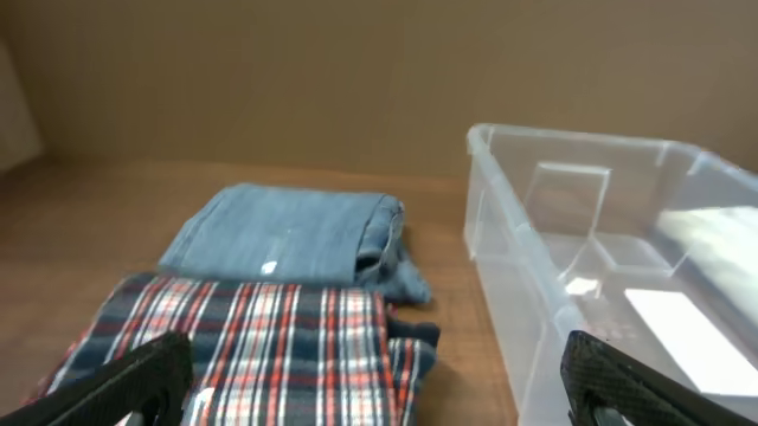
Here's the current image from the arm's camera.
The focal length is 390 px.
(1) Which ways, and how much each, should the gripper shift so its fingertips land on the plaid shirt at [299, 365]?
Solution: left by 5.3 cm, down by 13.0 cm, forward by 11.3 cm
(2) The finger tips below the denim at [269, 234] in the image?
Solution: yes
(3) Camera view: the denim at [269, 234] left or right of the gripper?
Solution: left
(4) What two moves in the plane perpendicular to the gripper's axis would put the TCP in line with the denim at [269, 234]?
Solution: left by 11.1 cm, down by 11.6 cm
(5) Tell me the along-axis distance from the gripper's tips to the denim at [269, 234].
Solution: 26.6 cm
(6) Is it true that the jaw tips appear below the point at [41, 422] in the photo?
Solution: no
